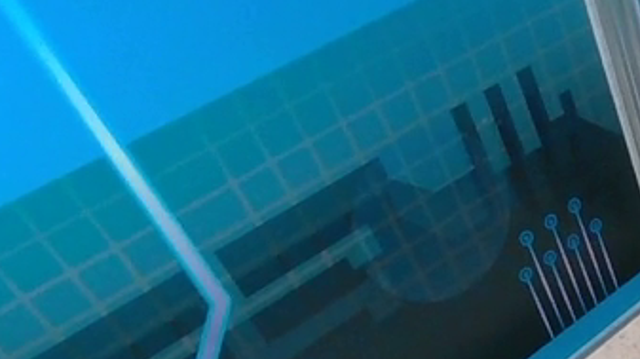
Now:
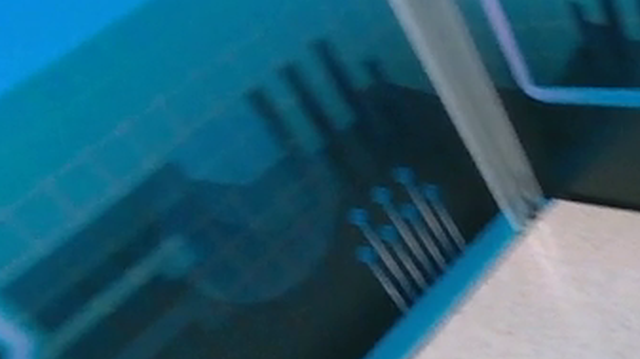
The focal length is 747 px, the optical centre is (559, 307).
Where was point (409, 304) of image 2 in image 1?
[559, 330]
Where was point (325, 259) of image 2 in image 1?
[490, 273]
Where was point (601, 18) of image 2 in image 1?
out of view
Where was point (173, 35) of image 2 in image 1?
[402, 47]
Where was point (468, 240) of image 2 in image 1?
[623, 278]
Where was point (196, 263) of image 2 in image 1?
[378, 256]
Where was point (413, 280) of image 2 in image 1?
[566, 307]
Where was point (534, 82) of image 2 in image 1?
out of view
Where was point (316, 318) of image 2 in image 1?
[470, 327]
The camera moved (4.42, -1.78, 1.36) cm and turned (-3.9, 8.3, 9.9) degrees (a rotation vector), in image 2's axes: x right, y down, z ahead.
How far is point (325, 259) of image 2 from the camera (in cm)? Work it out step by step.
Match in image 1: (490, 273)
Lens distortion: small
Corrected for the turn = (490, 273) rotated by (3.9, -8.3, -9.9) degrees = (369, 243)
Parallax in x = 369 − 325 = 44 px
Pixels from centre = 369 − 559 = -190 px
Depth = (focal length × move right − pixels from centre × move ahead) ÷ parallax = (747 × 4.42 − (-190) × 1.36) ÷ 44 = (3301.74 − (-258.4)) ÷ 44 = 3560.14 ÷ 44 = 80.9 cm
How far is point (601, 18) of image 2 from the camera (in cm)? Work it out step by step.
Match in image 1: out of view, so can't triangulate
Depth by eye ≈ 69.1 cm
